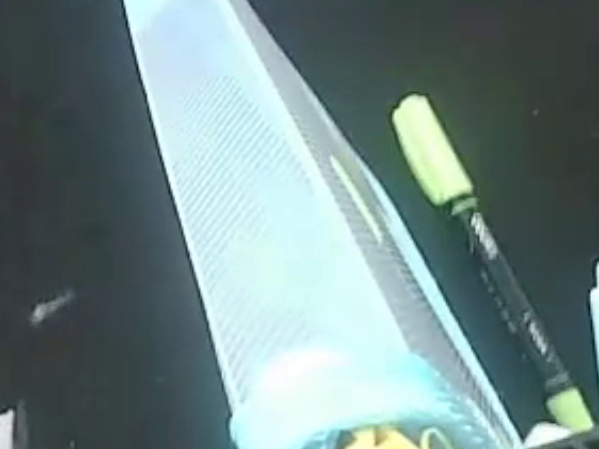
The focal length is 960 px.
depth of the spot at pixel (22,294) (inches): 14
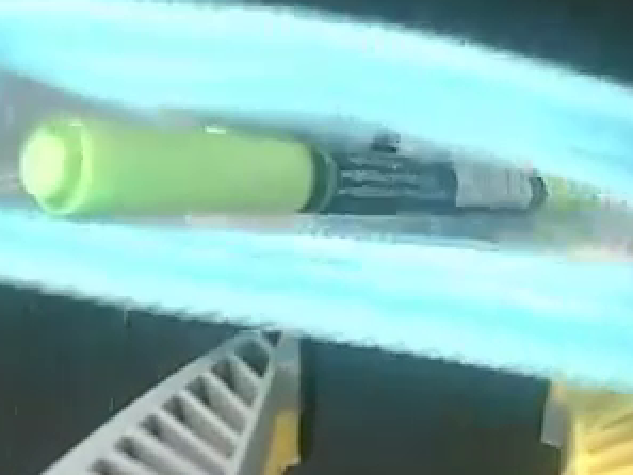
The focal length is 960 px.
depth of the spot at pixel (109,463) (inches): 4
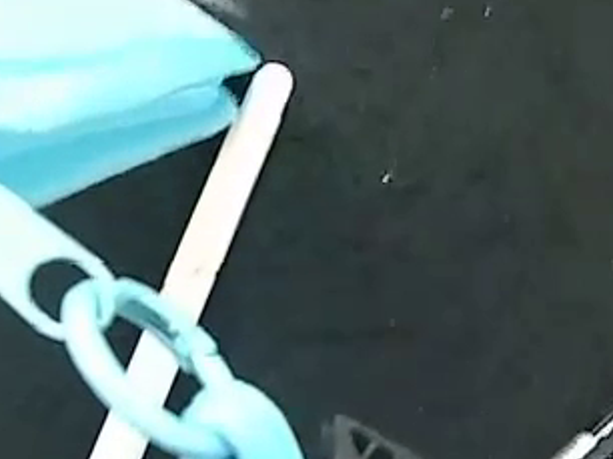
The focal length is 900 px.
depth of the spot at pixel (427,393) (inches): 10
